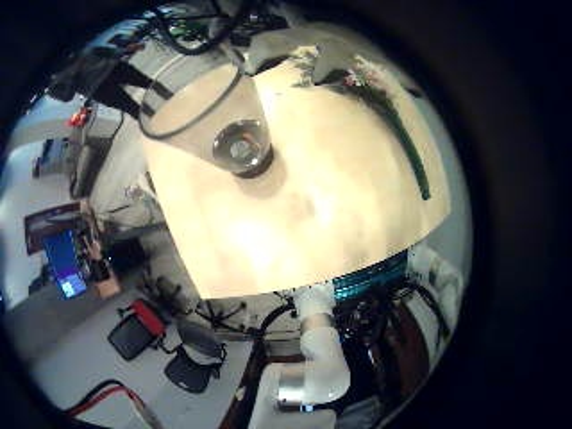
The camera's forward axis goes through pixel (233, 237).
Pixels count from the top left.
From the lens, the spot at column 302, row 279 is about 33.1 cm away.
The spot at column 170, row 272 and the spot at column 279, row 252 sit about 165.9 cm from each other.
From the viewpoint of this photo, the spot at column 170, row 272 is 163.5 cm away.
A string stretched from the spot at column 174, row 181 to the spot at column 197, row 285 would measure 36.5 cm.
